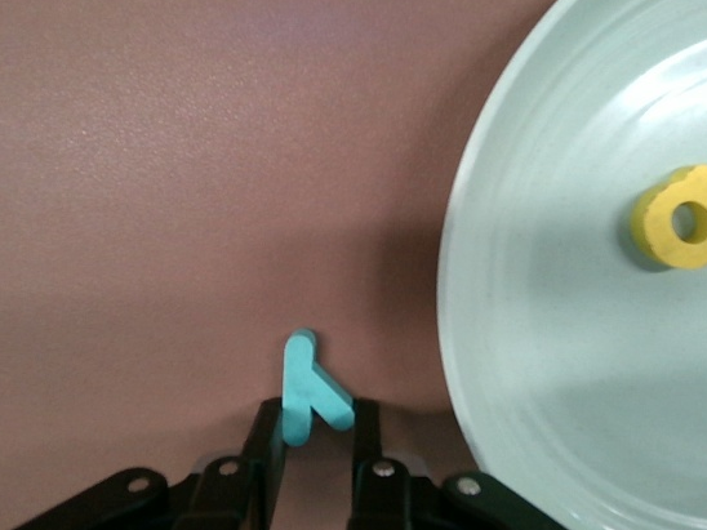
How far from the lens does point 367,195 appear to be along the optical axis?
147 mm

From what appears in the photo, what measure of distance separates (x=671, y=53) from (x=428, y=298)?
9.4 centimetres

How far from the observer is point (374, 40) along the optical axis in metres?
0.141

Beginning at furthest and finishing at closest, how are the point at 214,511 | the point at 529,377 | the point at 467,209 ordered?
the point at 529,377 → the point at 467,209 → the point at 214,511

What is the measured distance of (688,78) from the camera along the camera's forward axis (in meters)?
0.134

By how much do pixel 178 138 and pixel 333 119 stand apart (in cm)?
4.7

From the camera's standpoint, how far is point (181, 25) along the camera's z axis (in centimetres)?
14.2

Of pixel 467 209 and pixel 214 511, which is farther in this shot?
pixel 467 209

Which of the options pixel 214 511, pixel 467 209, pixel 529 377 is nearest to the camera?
pixel 214 511

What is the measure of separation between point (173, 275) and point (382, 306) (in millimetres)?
65

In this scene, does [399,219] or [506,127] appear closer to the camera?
[506,127]

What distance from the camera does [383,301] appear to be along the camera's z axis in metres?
0.152

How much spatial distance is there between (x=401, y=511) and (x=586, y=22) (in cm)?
12.1

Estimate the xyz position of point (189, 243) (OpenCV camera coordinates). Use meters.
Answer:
(-0.050, -0.007, 0.152)

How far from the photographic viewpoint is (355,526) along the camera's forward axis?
0.093 metres

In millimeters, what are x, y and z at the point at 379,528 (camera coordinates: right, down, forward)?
(5, 48, 93)

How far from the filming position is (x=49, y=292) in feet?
0.512

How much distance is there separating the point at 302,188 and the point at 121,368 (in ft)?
0.267

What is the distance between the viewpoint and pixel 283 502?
0.164m

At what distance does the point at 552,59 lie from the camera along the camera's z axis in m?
0.123

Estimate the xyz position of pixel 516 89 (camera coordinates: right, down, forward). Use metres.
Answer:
(0.039, -0.042, 0.118)

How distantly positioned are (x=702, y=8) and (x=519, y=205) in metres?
0.069

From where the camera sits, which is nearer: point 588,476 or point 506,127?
point 506,127
